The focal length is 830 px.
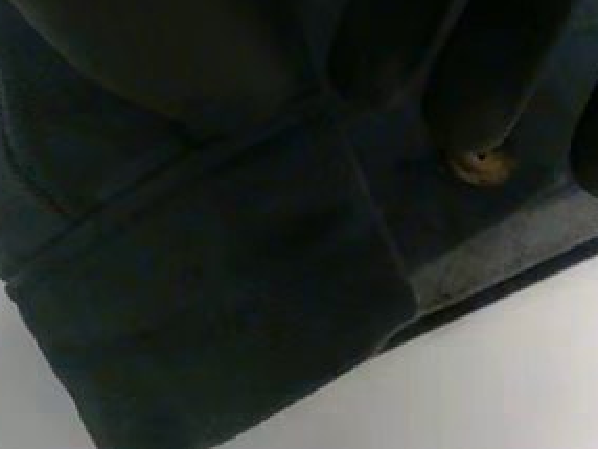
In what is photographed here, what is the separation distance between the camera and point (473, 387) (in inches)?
7.43

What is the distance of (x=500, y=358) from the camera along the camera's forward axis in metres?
0.191

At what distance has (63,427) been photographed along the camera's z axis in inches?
6.43

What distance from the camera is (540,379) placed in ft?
0.629

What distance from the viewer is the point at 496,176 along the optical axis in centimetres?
18.3

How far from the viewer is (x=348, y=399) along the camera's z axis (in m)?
0.183

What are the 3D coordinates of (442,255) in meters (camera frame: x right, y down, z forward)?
(0.032, 0.007, 0.185)

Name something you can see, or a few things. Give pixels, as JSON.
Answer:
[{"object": "small button", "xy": [486, 166]}]

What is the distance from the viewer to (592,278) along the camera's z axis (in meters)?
0.199

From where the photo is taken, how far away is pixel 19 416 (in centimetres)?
16.2
